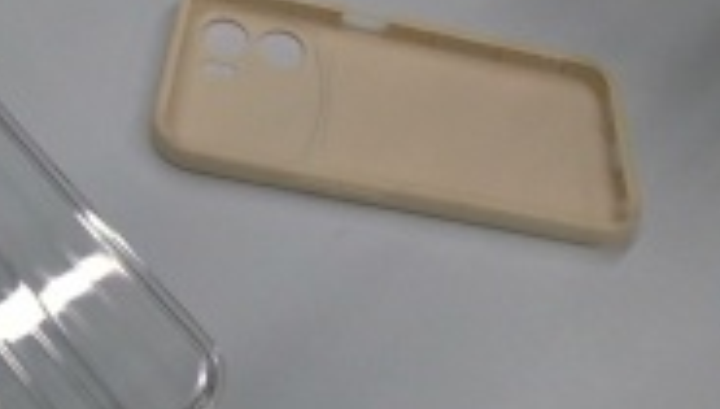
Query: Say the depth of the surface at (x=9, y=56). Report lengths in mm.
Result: 277 millimetres
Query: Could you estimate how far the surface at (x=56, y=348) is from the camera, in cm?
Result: 22.9 centimetres
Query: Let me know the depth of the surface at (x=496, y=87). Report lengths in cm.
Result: 33.0 centimetres
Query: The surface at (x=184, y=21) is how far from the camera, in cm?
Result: 30.4 centimetres
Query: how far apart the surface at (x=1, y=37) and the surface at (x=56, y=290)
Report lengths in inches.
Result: 3.9 inches
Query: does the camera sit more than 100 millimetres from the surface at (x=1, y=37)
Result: yes
